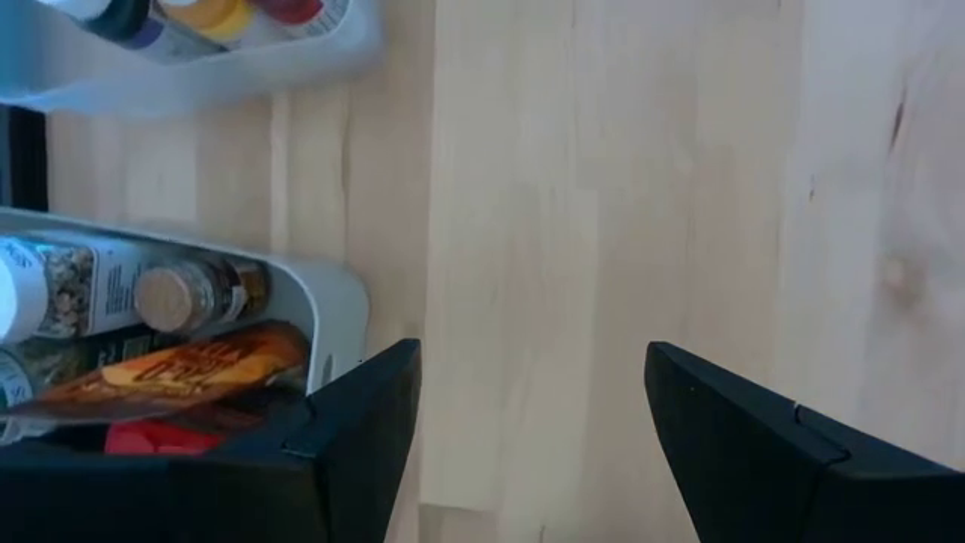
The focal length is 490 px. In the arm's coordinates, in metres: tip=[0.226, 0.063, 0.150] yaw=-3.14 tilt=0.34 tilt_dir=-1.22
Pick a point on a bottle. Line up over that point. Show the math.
Bottle: pixel (131, 23)
Spot straight below the gripper: (541, 302)
Gap right in the picture ≈ -0.173 m
Gap up in the picture ≈ 0.123 m
Picture right, in the arm's axes = (cos(yaw), sin(yaw)) = (cos(-3.14), sin(-3.14)) = (-1.000, -0.002)
Picture up, in the arm's axes = (-sin(yaw), cos(yaw)) = (0.002, -1.000)
Move = gap right × picture right + gap up × picture up = -0.173 × (-1.000, -0.002) + 0.123 × (0.002, -1.000) = (0.173, -0.123) m
Goal = tip + move = (0.226, 0.063) + (0.173, -0.123) = (0.399, -0.060) m
Distance to move = √(0.173² + (-0.123)²) = 0.212 m
Lined up before the move (within 0.02 m)? 0.212 ≥ 0.02, so no
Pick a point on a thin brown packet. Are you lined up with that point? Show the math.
Thin brown packet: pixel (186, 376)
Spot straight below the gripper: (541, 302)
Gap right in the picture ≈ -0.150 m
Gap up in the picture ≈ -0.027 m
Picture right, in the arm's axes = (cos(yaw), sin(yaw)) = (cos(-3.14), sin(-3.14)) = (-1.000, -0.002)
Picture up, in the arm's axes = (-sin(yaw), cos(yaw)) = (0.002, -1.000)
Move = gap right × picture right + gap up × picture up = -0.150 × (-1.000, -0.002) + (-0.027) × (0.002, -1.000) = (0.150, 0.027) m
Goal = tip + move = (0.226, 0.063) + (0.150, 0.027) = (0.376, 0.090) m
Distance to move = √(0.150² + 0.027²) = 0.152 m
Lined up (within 0.02 m)? 0.152 ≥ 0.02, so no
